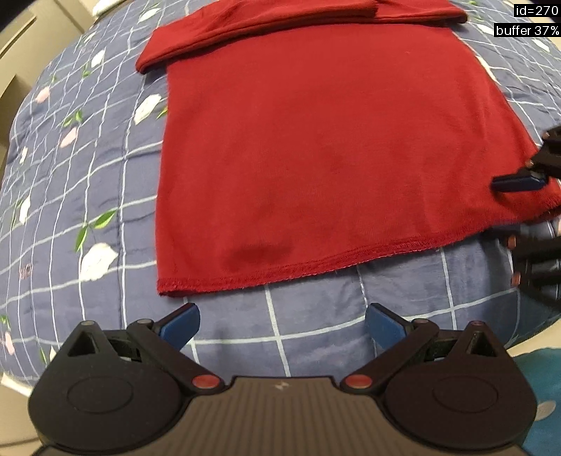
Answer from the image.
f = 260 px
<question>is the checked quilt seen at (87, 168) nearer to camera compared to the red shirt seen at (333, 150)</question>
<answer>No</answer>
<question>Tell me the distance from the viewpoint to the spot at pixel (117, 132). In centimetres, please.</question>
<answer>26.8</answer>
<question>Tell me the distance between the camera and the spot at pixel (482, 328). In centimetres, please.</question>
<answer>7.5</answer>
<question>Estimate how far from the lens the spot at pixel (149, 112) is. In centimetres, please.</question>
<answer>26.1</answer>
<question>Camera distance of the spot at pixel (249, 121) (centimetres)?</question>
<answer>21.5</answer>
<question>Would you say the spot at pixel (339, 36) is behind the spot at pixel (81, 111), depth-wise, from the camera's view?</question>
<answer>No</answer>
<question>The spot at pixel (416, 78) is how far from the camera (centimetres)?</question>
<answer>19.7</answer>
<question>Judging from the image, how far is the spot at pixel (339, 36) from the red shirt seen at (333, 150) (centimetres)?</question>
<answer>17.7</answer>
